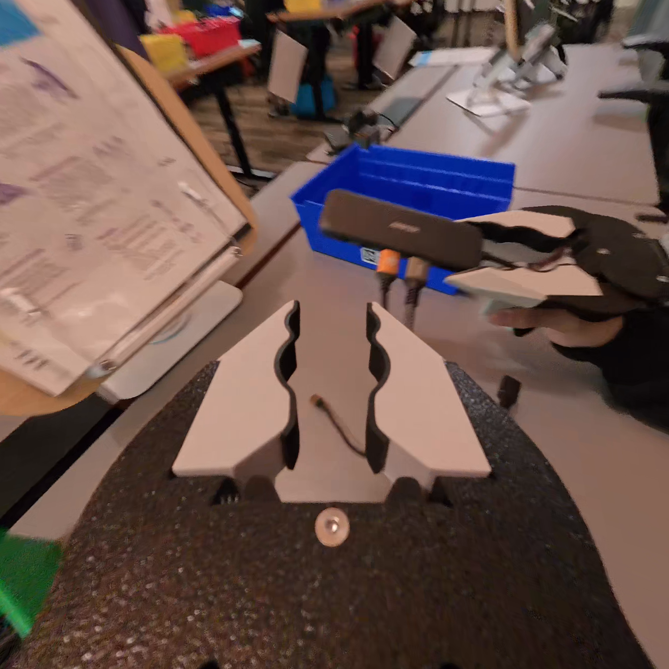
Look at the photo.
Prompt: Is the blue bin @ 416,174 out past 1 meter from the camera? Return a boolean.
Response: False

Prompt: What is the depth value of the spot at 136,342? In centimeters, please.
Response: The camera is 29 centimeters from the spot at 136,342.

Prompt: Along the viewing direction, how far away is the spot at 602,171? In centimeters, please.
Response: Maybe 58 centimeters.

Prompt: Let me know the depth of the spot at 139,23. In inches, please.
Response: Maybe 36 inches.

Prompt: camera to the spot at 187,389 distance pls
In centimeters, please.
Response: 8 centimeters or so.

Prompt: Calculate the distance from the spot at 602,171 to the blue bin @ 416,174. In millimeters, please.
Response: Close to 416 millimeters.

